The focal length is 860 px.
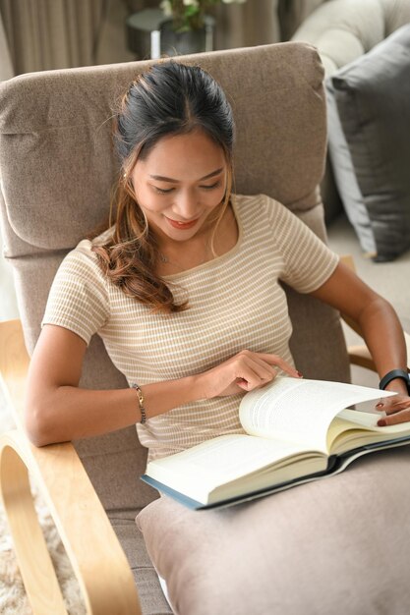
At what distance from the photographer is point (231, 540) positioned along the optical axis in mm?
1144

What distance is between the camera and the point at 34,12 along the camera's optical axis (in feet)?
8.81

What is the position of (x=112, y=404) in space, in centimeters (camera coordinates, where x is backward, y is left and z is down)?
(-136, 15, 15)

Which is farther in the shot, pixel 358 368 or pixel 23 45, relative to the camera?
pixel 23 45

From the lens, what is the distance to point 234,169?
1654mm

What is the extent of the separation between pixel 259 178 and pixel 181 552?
784mm

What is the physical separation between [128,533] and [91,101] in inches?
31.0

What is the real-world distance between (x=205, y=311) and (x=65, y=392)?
29 cm

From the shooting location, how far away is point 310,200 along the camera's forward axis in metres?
1.76

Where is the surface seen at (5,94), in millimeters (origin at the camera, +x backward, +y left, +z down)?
(-1479, 342, -364)

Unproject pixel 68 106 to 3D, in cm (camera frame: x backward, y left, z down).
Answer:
(-152, 24, -35)

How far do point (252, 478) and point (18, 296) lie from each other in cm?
67

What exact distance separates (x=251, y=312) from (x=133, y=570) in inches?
19.0

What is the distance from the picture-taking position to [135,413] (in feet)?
4.52

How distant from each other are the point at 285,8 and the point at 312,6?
0.62ft

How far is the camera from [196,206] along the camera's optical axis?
139 cm

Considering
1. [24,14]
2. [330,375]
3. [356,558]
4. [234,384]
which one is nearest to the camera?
[356,558]

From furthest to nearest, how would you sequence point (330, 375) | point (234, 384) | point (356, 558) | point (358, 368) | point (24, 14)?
1. point (24, 14)
2. point (358, 368)
3. point (330, 375)
4. point (234, 384)
5. point (356, 558)

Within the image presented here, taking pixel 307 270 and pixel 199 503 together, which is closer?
pixel 199 503

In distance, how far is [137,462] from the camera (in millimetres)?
1670

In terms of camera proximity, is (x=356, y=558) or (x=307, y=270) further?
(x=307, y=270)

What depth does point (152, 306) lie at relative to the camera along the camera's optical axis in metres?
1.45

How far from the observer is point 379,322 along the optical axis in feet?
5.22
